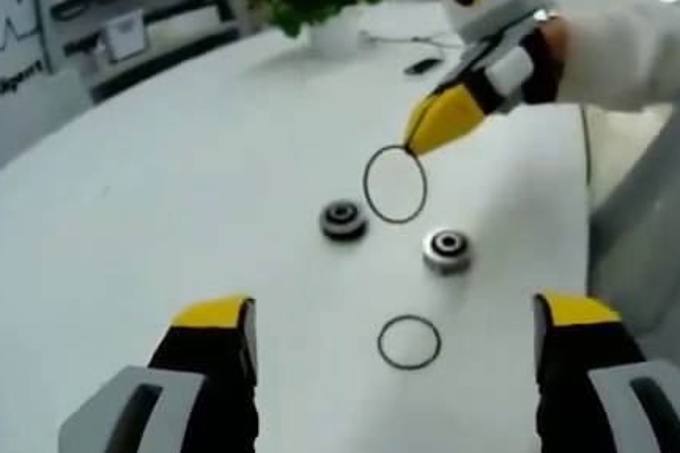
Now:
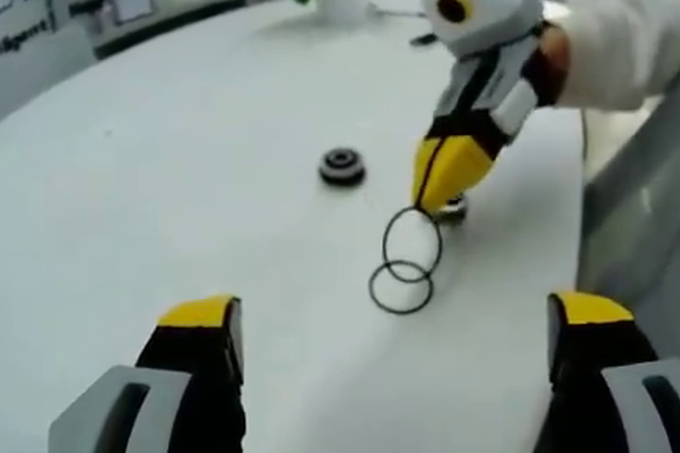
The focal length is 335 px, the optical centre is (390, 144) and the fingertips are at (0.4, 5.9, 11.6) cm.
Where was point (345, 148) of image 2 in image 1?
[345, 201]
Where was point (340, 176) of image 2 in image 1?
[342, 232]
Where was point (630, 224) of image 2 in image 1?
[637, 250]
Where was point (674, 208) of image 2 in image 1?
out of view
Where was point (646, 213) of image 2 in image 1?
[653, 241]
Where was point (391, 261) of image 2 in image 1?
[398, 317]
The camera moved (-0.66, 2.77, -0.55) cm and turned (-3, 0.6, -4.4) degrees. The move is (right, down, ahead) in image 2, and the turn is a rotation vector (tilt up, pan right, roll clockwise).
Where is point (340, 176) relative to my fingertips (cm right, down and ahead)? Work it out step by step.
Match in image 1: (342, 232)
Lens distortion: small
Corrected for the turn = (342, 232) rotated by (3, -0.6, 4.4) degrees = (333, 210)
Parallax in y = 210 - 176 = 34 px
Pixels from centre = 210 - 144 = 66 px
Depth = (focal length * move down - pixels from centre * move ahead) / parallax = (335 * 2.77 - 66 * (-0.55)) / 34 = (927.95 - (-36.3)) / 34 = 964.25 / 34 = 28.4 cm
Right of the camera = (x - centre x) * depth / focal length = (340 - 390) * 28.4 / 335 = -4.2 cm
Down from the camera = (y - centre y) * depth / focal length = (176 - 144) * 28.4 / 335 = 2.7 cm
Offset = (right, down, depth) - fingertips = (-4.2, 2.7, 28.4) - (0.4, 5.9, 11.6) = (-4.6, -3.2, 16.8) cm
Would the fingertips close on that exact spot? no
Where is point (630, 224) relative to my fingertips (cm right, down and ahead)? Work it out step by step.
Match in image 1: (637, 250)
Lens distortion: too large to triangulate
Depth: about 22.8 cm
Right of the camera: about 20.7 cm
Down from the camera: about 6.9 cm
Offset = (right, down, depth) - fingertips = (20.7, 6.9, 22.8) - (0.4, 5.9, 11.6) = (20.3, 1.0, 11.2) cm
Would the fingertips close on that exact spot? no
